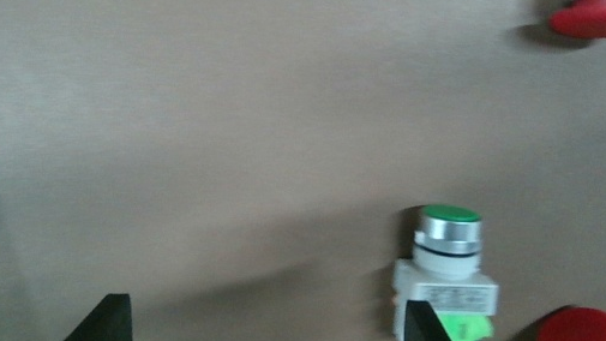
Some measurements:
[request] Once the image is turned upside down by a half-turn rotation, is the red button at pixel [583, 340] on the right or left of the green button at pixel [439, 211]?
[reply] left
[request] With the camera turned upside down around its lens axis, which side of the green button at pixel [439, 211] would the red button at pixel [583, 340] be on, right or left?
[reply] left
